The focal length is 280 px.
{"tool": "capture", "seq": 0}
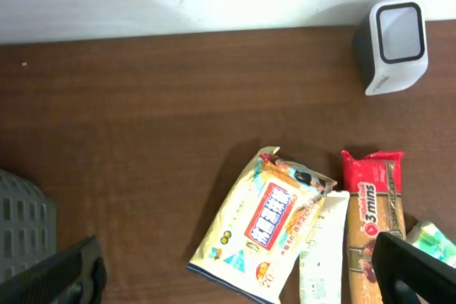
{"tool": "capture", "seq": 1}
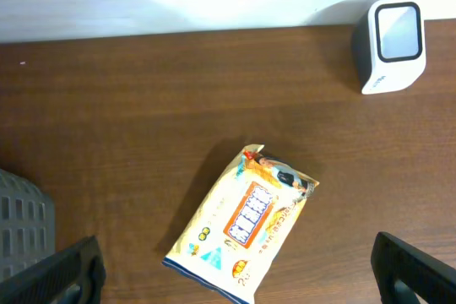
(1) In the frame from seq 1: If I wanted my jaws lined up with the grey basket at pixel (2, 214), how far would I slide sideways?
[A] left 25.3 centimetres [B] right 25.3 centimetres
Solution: A
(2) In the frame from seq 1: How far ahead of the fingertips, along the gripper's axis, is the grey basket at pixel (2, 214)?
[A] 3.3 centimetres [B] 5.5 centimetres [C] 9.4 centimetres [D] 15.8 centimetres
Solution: D
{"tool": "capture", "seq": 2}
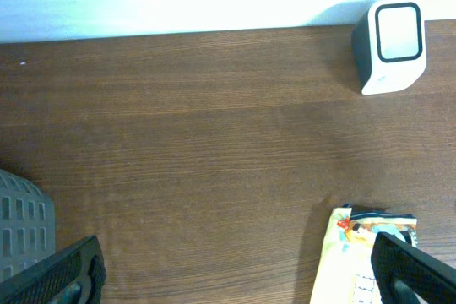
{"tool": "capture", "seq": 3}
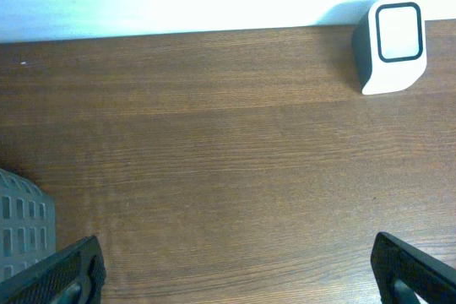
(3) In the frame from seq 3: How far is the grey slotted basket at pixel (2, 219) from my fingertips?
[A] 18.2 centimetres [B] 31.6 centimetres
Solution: B
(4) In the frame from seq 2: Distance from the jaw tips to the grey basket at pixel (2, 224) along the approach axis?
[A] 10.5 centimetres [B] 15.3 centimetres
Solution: B
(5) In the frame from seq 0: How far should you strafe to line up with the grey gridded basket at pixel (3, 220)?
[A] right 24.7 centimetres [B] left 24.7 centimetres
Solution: B
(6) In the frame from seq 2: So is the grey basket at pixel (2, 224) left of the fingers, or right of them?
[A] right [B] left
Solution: B
